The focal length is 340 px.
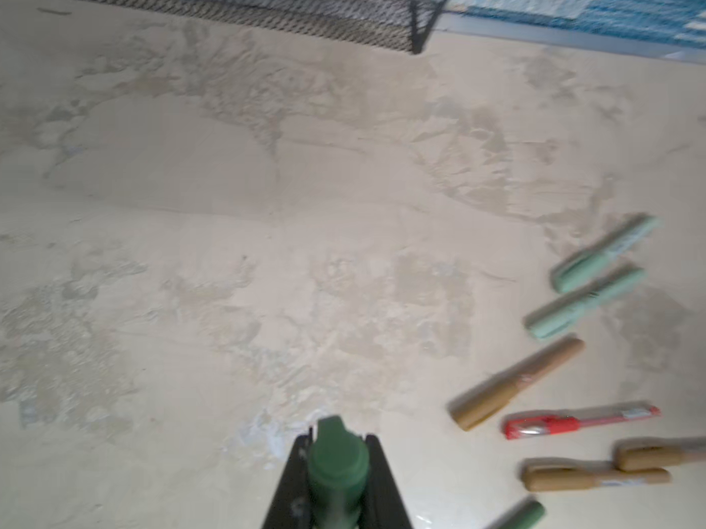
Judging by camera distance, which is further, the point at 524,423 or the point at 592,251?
the point at 592,251

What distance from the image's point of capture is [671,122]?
0.387 m

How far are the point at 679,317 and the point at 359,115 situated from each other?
0.360m

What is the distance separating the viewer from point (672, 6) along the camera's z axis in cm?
39.2

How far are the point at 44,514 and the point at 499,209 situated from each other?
0.411 m

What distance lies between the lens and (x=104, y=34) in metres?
0.278

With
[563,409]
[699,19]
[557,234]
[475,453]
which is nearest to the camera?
[475,453]

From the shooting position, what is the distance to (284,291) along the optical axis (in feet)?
0.892

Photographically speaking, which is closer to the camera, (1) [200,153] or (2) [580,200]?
(1) [200,153]

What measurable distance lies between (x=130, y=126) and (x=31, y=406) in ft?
0.678

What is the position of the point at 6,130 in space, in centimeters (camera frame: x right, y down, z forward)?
(-27.0, -9.8, 25.0)

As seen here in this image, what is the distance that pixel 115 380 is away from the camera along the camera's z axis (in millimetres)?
238

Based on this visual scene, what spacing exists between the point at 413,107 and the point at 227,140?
0.173 metres

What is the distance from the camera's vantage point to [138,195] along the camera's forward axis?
0.262 meters

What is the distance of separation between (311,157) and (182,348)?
17.9 centimetres

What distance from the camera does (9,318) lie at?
0.756ft

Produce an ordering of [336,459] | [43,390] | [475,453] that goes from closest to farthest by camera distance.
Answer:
[336,459] < [43,390] < [475,453]

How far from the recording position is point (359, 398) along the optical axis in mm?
270

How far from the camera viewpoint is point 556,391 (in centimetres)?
30.5

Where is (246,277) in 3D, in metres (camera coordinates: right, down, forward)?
(-0.086, 0.009, 0.268)

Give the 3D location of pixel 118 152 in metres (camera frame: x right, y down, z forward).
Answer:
(-0.189, -0.085, 0.264)

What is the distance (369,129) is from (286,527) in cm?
29.8

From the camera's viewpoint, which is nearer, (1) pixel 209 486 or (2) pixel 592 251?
(1) pixel 209 486
